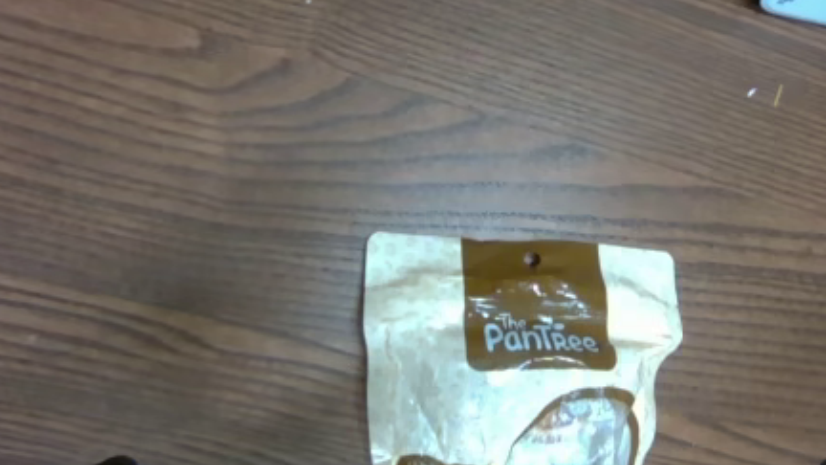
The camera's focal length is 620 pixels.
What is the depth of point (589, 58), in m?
0.316
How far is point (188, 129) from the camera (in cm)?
27.1
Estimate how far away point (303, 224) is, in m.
0.281
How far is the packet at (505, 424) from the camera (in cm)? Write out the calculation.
Real size ≈ 14.1 cm
Endpoints: (369, 424), (654, 424)
Apparent size = 654 − 369 = 285 px
Depth = focal length × real size ÷ apparent size = 620 × 14.1 ÷ 285 = 30.7 cm
